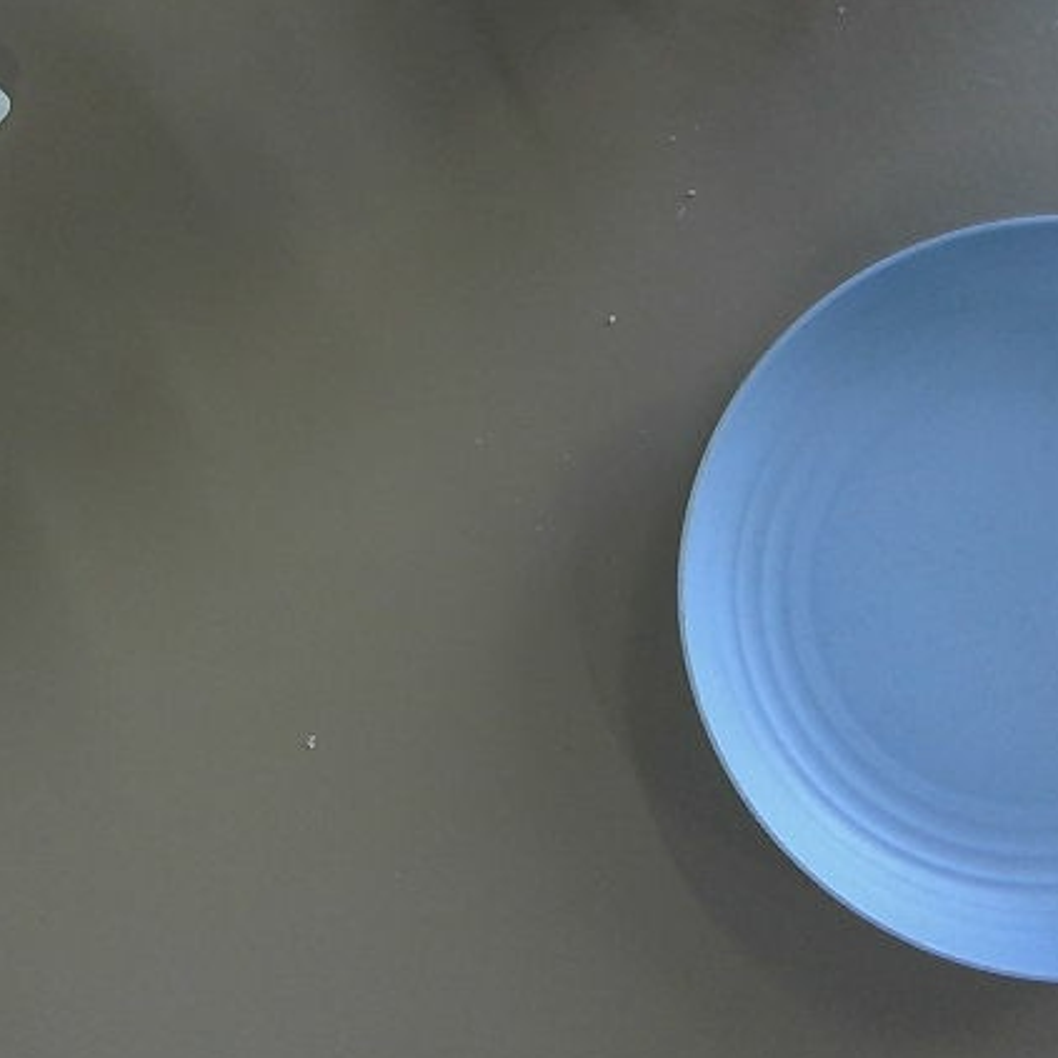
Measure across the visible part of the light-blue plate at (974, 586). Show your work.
Real size ≈ 21.4 cm
Edges: (936, 238), (936, 954)
Size in pixels = 954 - 238 = 716 px
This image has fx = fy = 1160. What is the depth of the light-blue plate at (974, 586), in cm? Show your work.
Distance = focal length × real size / size in pixels = 1160 × 21.4 / 716 = 34.7 cm
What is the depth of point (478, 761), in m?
0.383
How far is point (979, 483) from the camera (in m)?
0.368
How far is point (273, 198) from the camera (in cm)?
39.7
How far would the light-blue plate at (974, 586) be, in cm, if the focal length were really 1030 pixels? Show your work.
Distance = focal length × real size / size in pixels = 1030 × 21.4 / 716 = 30.8 cm
